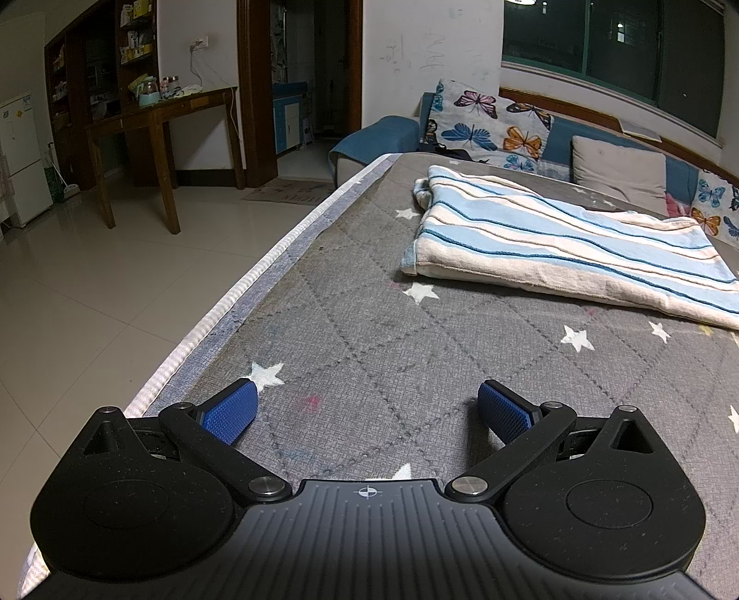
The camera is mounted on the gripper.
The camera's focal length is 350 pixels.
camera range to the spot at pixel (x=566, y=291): 21.6 cm
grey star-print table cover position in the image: (x=350, y=332)
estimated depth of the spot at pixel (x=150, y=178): 250.8 cm
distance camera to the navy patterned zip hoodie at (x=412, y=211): Not in view
